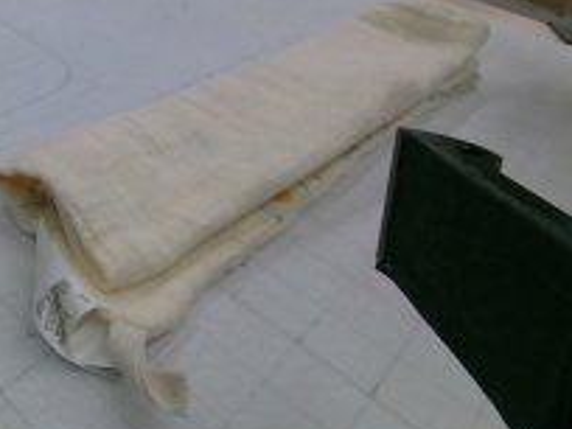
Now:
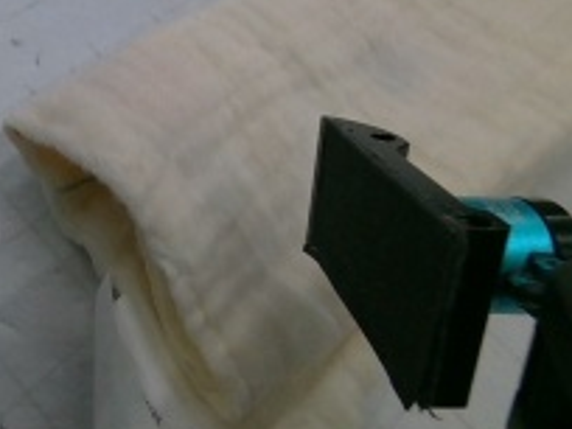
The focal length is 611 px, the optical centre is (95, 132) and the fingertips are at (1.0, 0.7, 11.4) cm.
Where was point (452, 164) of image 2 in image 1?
[233, 179]
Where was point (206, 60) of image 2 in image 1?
[96, 138]
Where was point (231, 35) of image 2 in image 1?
[112, 130]
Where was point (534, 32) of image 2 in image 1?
[286, 123]
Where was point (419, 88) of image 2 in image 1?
[218, 150]
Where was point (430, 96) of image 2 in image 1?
[224, 153]
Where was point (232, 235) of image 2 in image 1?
[107, 208]
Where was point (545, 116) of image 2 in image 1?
[286, 157]
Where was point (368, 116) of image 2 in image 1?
[189, 164]
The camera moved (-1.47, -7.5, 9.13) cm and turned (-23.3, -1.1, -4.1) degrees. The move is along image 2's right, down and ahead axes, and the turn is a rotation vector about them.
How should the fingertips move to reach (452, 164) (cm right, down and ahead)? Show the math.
In image 1: (233, 179)
Lens distortion: small
Without the rotation = (233, 179) rotated by (23.3, 1.1, 4.1) degrees = (258, -66)
Shift in y = -66 - 164 = -230 px
Pixels from centre = -66 - 132 = -198 px
Depth = (focal length * move down - pixels from centre * move ahead) / shift = (611 * (-7.5) - (-198) * 9.13) / (-230) = (-4582.5 - (-1807.74)) / (-230) = -2774.76 / (-230) = 12.1 cm
Right of the camera = (x - centre x) * depth / focal length = (452 - 95) * 12.1 / 611 = 7.1 cm
Down from the camera = (y - centre y) * depth / focal length = (164 - 132) * 12.1 / 611 = 0.6 cm
Offset = (right, down, depth) - fingertips = (7.1, 0.6, 12.1) - (1.0, 0.7, 11.4) = (6.1, -0.1, 0.7) cm
Between the fingers? no
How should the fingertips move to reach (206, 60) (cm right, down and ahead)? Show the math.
In image 1: (96, 138)
Lens distortion: small
Without the rotation = (96, 138) rotated by (23.3, 1.1, 4.1) degrees = (118, -123)
Shift in y = -123 - 60 = -183 px
Pixels from centre = -123 - 132 = -255 px
Depth = (focal length * move down - pixels from centre * move ahead) / shift = (611 * (-7.5) - (-255) * 9.13) / (-183) = (-4582.5 - (-2328.15)) / (-183) = -2254.35 / (-183) = 12.3 cm
Right of the camera = (x - centre x) * depth / focal length = (206 - 95) * 12.3 / 611 = 2.2 cm
Down from the camera = (y - centre y) * depth / focal length = (60 - 132) * 12.3 / 611 = -1.4 cm
Offset = (right, down, depth) - fingertips = (2.2, -1.4, 12.3) - (1.0, 0.7, 11.4) = (1.2, -2.1, 0.9) cm
Between the fingers? no
